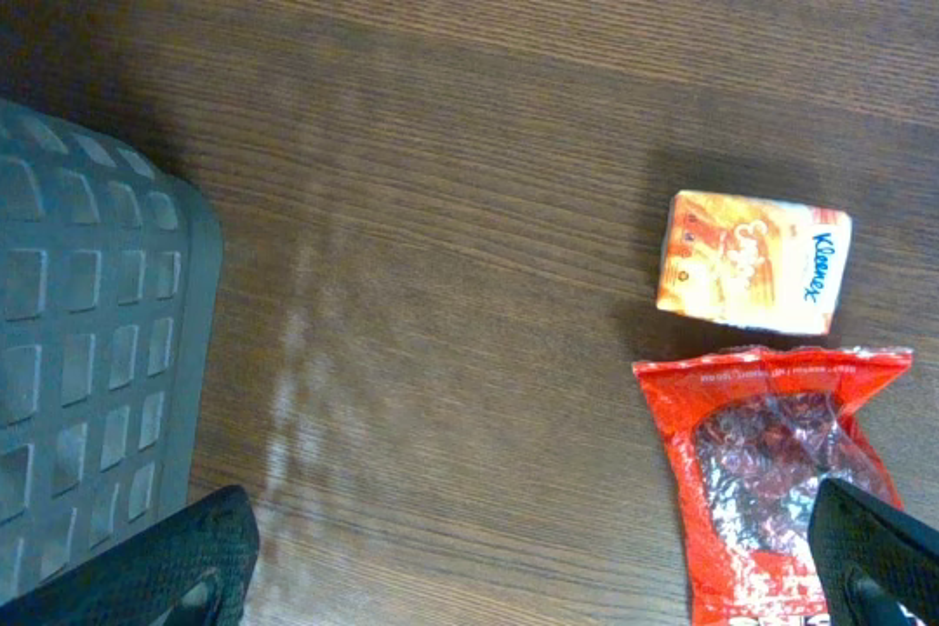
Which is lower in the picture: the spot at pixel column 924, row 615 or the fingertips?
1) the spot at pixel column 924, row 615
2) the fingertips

1

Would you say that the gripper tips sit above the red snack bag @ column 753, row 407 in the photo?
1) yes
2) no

2

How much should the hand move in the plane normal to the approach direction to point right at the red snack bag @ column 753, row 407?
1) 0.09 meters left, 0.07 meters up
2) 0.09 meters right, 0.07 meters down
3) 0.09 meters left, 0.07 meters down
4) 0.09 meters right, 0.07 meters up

2

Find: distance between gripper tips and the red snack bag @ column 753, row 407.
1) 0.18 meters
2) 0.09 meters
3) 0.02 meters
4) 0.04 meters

1

